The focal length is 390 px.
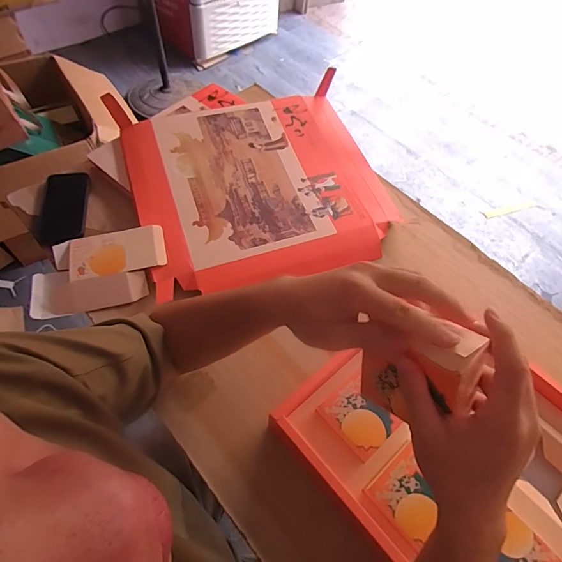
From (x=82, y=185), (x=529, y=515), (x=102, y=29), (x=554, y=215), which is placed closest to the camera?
(x=529, y=515)

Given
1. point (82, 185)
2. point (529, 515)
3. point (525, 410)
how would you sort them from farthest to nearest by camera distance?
1. point (82, 185)
2. point (529, 515)
3. point (525, 410)

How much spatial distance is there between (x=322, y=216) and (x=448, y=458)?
50.3 centimetres

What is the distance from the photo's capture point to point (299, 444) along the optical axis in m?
0.472

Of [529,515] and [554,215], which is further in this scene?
[554,215]

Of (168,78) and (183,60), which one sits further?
(183,60)

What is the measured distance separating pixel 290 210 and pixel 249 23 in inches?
91.09

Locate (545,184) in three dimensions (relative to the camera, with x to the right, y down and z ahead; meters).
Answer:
(1.470, -0.534, 2.175)

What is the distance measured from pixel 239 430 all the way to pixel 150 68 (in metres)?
2.202

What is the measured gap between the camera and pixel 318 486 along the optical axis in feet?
1.666

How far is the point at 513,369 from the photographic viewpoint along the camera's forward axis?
27.8 centimetres

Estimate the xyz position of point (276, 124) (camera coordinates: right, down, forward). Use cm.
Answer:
(-1.0, -33.5, 83.7)

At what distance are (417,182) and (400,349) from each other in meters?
1.947

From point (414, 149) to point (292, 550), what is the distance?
2.177 m

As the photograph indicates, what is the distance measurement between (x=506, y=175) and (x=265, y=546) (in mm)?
2319

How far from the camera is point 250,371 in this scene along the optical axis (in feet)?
1.872

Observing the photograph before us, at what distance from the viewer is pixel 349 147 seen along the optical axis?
0.846m

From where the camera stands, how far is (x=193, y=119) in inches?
31.96

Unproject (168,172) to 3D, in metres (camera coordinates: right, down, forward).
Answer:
(-0.211, -0.203, 0.734)

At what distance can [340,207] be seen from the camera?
0.736m

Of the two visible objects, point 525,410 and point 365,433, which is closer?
point 525,410

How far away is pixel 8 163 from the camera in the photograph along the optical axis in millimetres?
1147

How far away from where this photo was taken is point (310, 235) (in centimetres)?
69.8
